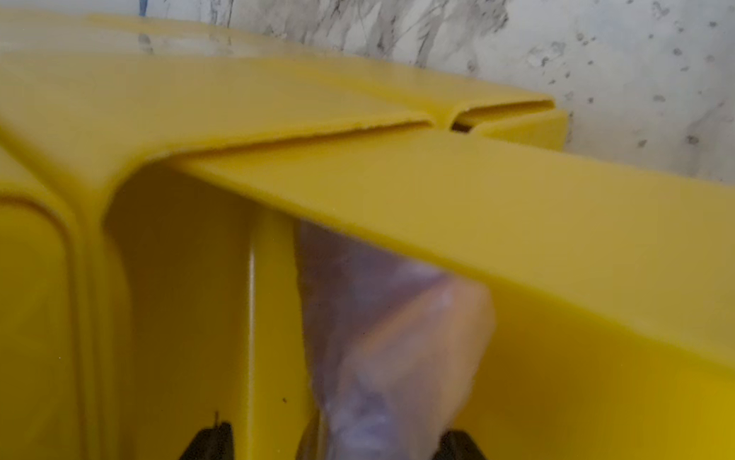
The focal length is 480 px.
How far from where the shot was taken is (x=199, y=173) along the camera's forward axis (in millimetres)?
68

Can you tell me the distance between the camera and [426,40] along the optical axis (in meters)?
0.180

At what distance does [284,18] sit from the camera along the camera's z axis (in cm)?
22.3

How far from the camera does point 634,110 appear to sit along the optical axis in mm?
147

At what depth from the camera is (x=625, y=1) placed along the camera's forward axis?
0.460 ft

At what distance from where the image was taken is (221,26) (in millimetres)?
249

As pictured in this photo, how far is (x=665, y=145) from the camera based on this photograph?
144mm

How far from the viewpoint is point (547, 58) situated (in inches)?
6.18
